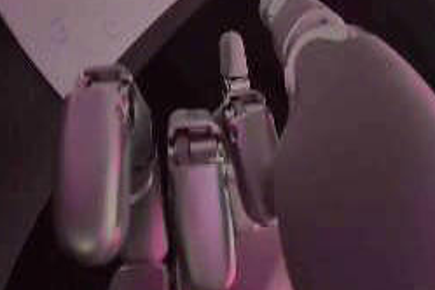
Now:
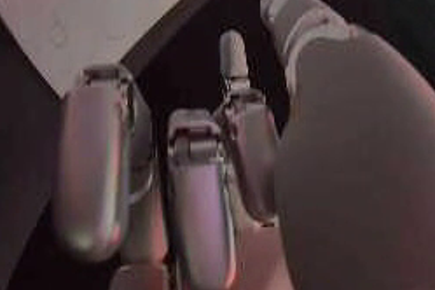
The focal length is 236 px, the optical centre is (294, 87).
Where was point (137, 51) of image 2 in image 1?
[136, 50]
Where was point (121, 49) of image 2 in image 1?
[120, 48]
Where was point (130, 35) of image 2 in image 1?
[129, 34]
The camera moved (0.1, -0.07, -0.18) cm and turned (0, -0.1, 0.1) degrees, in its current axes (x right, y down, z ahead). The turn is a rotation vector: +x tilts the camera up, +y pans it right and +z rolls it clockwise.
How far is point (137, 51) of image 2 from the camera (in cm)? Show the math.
Match in image 1: (136, 50)
Lens distortion: too large to triangulate
Depth ~ 24.8 cm
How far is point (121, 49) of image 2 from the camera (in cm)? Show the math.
Match in image 1: (120, 48)
Lens distortion: too large to triangulate
Depth ~ 19.7 cm
